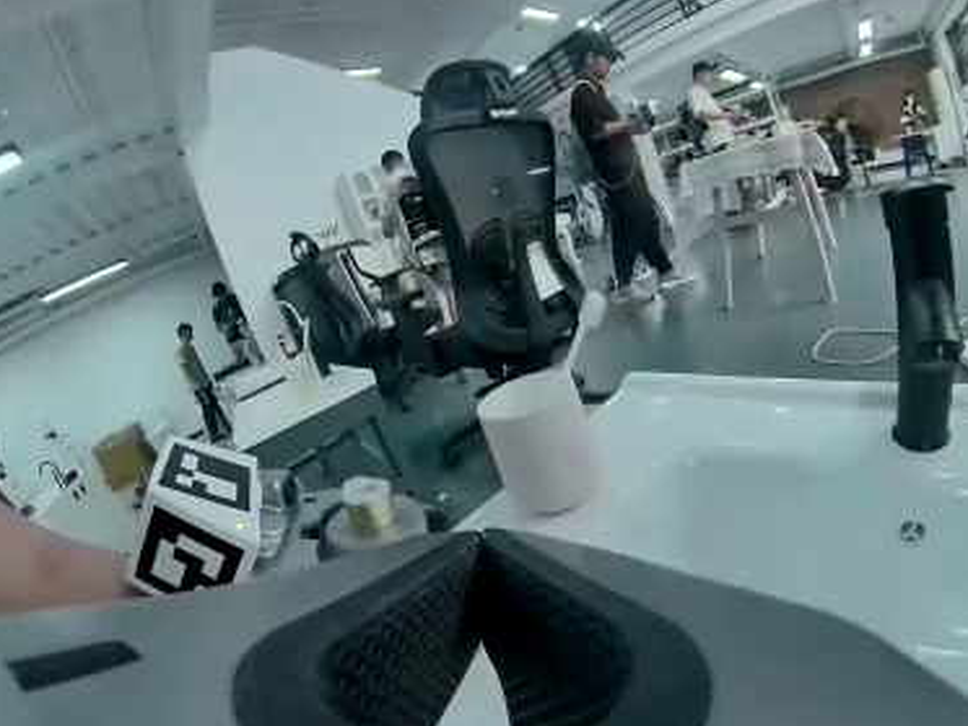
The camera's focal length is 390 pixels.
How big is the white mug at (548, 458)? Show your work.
Actual size ≈ 11.2 cm
Opposite edges: (519, 380), (567, 509)
Size in the image = √((567 - 519)² + (509 - 380)²) = 138 px
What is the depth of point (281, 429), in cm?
91.5
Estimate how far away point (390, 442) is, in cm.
109.6
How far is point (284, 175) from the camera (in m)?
3.075
